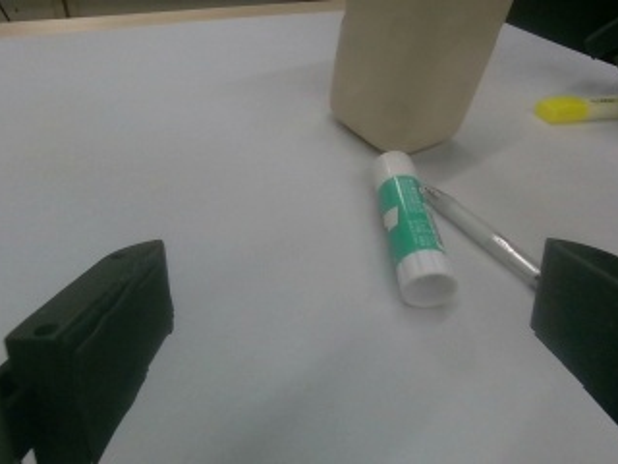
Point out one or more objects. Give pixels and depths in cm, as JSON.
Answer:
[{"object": "glue stick", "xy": [410, 227], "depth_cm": 20.2}]

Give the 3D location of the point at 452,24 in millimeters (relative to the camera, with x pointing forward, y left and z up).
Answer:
(226, -78, 113)

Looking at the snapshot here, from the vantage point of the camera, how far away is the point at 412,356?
7.03 inches

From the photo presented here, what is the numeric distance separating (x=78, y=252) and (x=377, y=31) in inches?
7.89

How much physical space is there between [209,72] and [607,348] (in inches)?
13.56

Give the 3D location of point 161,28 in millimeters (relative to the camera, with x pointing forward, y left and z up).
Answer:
(403, 142, 196)

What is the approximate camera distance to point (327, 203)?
24.5 cm

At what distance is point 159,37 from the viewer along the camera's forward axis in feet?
1.27

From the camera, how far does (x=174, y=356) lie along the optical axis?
0.17 meters

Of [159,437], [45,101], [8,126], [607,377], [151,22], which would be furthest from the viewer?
[151,22]

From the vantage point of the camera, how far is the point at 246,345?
0.17 meters

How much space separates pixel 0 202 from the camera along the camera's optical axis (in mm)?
211

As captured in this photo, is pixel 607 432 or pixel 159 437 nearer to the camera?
pixel 159 437

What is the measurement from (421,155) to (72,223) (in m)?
0.22

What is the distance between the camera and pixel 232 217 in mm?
227

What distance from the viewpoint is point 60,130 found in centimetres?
26.2

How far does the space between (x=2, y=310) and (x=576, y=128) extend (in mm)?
432

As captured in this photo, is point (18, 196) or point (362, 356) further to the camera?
point (18, 196)
